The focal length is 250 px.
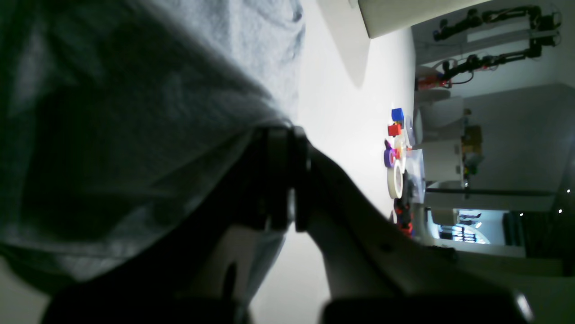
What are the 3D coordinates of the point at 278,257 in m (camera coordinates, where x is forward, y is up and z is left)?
(0.278, -0.107, 0.012)

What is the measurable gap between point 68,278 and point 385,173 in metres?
0.772

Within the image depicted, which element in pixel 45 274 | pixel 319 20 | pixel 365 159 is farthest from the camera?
pixel 365 159

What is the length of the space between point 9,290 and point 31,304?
0.010 metres

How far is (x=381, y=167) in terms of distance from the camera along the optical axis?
73.7cm

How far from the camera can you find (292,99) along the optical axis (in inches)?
11.33

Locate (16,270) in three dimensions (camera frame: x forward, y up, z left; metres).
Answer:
(0.100, -0.045, 0.113)

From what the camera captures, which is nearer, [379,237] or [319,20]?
[379,237]

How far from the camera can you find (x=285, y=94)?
27.3 centimetres

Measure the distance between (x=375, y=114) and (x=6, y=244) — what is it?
705mm

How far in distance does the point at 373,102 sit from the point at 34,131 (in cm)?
67.2

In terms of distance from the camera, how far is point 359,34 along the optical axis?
1.871 feet

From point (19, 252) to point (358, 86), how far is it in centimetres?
56.8

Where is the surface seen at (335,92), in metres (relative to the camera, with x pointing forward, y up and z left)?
(0.437, 0.123, -0.083)

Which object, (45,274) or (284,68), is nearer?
(45,274)

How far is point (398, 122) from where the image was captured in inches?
35.22

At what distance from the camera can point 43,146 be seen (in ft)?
0.352

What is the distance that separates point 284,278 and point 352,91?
15.43 inches

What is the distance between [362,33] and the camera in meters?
0.593

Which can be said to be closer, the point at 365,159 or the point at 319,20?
the point at 319,20

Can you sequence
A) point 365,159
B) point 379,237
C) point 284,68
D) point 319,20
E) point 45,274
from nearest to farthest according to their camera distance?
point 379,237
point 45,274
point 284,68
point 319,20
point 365,159

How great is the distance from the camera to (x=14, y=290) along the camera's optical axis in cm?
10.1

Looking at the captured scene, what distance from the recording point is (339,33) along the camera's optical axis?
461 mm
